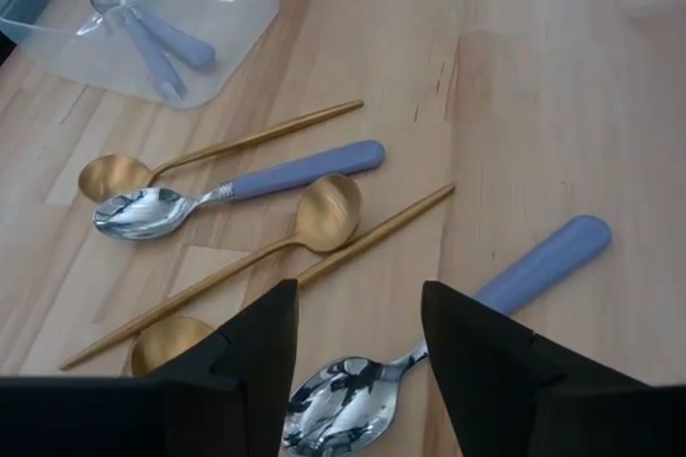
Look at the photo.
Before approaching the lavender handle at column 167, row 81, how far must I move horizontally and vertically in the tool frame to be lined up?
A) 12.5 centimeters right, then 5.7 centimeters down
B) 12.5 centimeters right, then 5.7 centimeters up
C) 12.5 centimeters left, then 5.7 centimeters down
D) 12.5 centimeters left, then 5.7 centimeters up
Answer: D) 12.5 centimeters left, then 5.7 centimeters up
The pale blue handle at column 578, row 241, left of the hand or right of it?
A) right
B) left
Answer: A) right
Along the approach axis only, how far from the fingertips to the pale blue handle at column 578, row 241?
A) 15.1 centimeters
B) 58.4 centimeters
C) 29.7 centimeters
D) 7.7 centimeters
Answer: D) 7.7 centimeters
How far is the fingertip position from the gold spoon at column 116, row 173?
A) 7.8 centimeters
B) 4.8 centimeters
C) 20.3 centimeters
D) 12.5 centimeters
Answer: C) 20.3 centimeters
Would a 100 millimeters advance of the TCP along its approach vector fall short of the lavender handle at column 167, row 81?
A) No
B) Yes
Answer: B) Yes
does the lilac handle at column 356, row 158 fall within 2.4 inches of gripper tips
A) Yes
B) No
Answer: B) No
